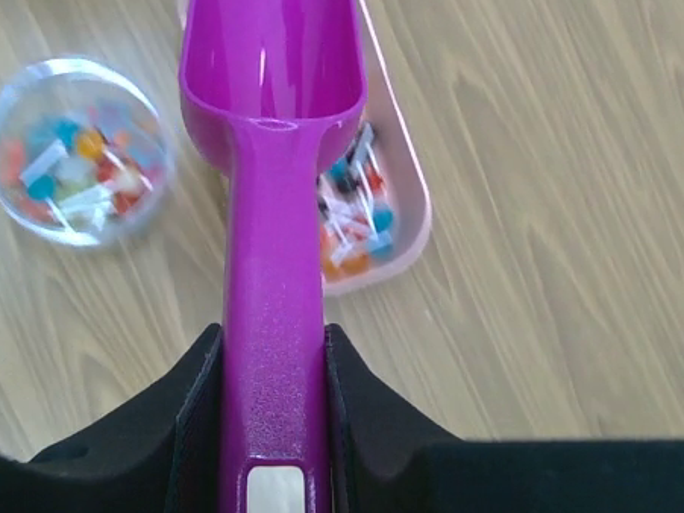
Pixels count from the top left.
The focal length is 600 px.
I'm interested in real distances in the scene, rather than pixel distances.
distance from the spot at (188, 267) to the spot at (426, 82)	19 cm.
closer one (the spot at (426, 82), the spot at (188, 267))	The spot at (188, 267).
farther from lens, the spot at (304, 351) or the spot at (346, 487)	The spot at (304, 351).
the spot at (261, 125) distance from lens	16 cm.
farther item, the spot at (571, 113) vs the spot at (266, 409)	The spot at (571, 113).
